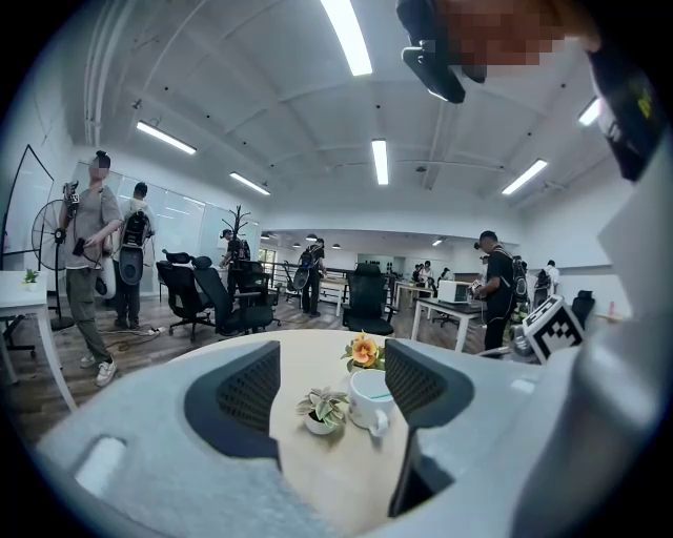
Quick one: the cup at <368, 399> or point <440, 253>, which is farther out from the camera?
I think point <440, 253>.
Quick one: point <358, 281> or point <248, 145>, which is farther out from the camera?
I think point <248, 145>.
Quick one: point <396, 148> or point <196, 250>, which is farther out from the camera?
I think point <196, 250>.
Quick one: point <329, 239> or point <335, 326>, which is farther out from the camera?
I think point <329, 239>.
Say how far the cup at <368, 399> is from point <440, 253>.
Just about 5.80 m.
